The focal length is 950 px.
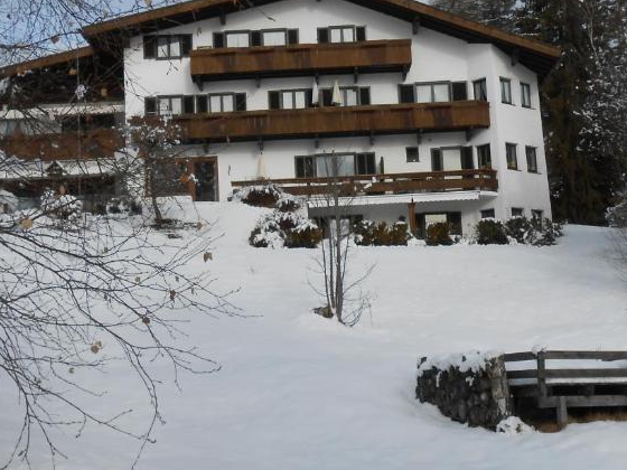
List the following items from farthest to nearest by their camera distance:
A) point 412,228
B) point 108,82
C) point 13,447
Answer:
point 412,228
point 13,447
point 108,82

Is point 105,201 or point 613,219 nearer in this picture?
point 105,201

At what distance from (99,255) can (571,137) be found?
45.8 metres

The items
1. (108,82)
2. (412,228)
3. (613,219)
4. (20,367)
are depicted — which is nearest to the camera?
(20,367)

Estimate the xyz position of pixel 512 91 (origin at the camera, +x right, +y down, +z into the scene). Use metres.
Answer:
(8.29, -6.02, 39.52)

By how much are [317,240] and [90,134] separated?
79.9 ft

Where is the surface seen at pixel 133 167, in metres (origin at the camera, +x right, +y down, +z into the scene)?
(-1.07, -0.41, 5.64)

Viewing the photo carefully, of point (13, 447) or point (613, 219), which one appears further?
point (613, 219)

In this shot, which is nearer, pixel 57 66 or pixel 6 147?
pixel 6 147

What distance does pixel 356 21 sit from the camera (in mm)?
38857

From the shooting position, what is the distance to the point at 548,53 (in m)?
38.9

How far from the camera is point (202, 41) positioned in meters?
38.4

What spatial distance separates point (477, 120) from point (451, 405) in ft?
80.9

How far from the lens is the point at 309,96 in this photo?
127ft

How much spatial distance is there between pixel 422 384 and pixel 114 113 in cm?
918

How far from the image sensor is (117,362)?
62.1 ft

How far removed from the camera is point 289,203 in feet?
109

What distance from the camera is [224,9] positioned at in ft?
118

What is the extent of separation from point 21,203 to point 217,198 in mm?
31519

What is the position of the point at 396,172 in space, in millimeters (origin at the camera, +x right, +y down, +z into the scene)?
(3319, -2484, 37767)

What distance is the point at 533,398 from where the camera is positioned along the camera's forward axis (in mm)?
14249

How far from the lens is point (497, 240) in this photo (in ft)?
108

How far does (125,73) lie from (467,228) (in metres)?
32.4
